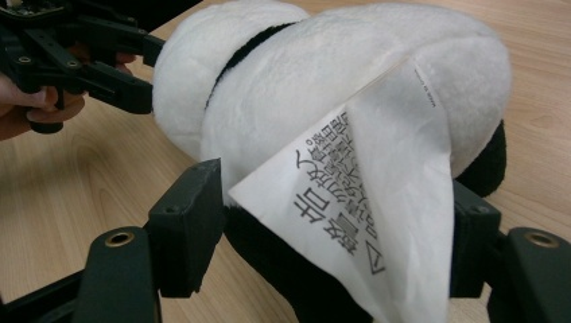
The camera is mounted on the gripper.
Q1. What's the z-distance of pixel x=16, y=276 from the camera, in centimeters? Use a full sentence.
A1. Looking through the camera, pixel x=16, y=276 is about 23.9 cm away.

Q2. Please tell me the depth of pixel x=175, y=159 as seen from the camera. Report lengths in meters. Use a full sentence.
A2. Seen from the camera, pixel x=175, y=159 lies at a depth of 0.279 m.

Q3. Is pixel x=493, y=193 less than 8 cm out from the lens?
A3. no

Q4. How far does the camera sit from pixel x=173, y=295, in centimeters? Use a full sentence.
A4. Looking through the camera, pixel x=173, y=295 is about 7.0 cm away.

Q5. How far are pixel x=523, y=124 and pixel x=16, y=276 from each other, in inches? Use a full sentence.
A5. Pixel x=16, y=276 lies at a distance from pixel x=523, y=124 of about 16.3 in.

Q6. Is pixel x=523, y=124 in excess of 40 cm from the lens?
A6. no

